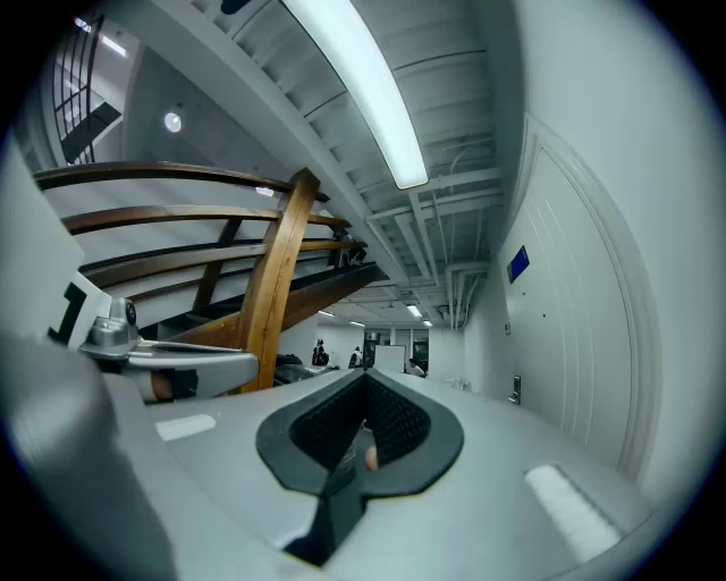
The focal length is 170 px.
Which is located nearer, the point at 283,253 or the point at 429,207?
the point at 283,253

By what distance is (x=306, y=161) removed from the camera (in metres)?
0.873

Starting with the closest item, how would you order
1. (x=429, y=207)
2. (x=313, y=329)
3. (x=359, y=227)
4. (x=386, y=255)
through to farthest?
(x=429, y=207) → (x=359, y=227) → (x=386, y=255) → (x=313, y=329)

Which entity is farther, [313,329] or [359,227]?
[313,329]

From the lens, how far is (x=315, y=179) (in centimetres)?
97.2

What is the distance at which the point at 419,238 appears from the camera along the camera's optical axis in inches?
64.32

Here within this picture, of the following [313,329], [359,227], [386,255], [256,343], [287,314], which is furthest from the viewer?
[313,329]

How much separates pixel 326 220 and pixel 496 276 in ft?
5.203

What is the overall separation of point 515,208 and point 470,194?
1.130 ft

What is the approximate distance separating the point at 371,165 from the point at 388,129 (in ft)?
1.672

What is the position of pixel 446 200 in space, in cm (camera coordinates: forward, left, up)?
(105.3, -55.3, 59.5)

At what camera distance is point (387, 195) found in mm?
1355

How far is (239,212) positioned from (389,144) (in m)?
0.760

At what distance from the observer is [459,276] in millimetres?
1922

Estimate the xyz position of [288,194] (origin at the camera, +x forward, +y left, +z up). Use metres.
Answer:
(0.834, 0.436, 0.507)

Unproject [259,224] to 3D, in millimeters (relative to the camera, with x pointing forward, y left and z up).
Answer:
(1918, 1392, 796)

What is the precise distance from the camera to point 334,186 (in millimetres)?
1054

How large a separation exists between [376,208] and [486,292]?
63.90 inches

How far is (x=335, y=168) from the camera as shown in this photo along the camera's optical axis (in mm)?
1040

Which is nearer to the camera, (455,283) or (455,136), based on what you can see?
(455,136)

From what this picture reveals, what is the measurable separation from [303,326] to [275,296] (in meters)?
2.013

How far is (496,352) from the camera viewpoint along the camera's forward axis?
56.98 inches

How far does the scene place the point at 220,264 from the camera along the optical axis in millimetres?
1424
